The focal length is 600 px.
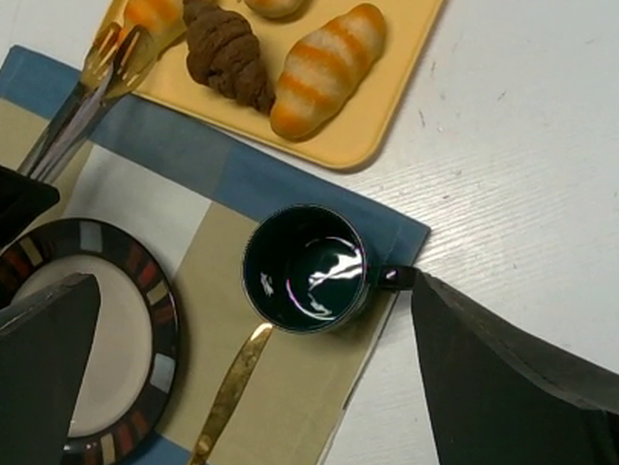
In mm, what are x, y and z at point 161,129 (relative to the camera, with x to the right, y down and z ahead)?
(-137, -95, 546)

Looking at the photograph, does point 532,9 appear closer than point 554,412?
No

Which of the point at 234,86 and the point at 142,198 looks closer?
the point at 234,86

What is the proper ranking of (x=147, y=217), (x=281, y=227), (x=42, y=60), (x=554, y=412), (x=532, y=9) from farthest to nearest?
(x=42, y=60) > (x=147, y=217) > (x=532, y=9) > (x=281, y=227) > (x=554, y=412)

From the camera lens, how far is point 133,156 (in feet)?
1.802

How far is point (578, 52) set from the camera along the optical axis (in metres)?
0.470

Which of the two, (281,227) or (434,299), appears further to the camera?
(281,227)

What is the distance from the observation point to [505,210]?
1.522 feet

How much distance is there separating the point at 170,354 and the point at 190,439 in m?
0.074

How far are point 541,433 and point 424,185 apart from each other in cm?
40.8

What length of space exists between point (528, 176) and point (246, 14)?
0.943 ft

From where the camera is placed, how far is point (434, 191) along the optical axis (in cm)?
48.0

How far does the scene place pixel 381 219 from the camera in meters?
0.478

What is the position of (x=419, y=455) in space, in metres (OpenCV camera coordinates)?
(0.081, 0.165, 0.450)

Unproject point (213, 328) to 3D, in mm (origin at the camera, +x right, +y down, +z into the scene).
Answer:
(-82, 81, 504)

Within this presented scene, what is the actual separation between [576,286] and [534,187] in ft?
0.261

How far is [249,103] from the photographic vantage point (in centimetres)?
50.7

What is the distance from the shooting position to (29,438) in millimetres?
108

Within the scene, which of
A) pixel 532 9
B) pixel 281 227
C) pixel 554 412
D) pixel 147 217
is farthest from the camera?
pixel 147 217

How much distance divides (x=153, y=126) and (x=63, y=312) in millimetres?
450

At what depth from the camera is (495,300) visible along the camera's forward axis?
1.492 ft

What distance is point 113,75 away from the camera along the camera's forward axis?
49.3cm

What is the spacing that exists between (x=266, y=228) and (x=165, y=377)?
0.161 metres
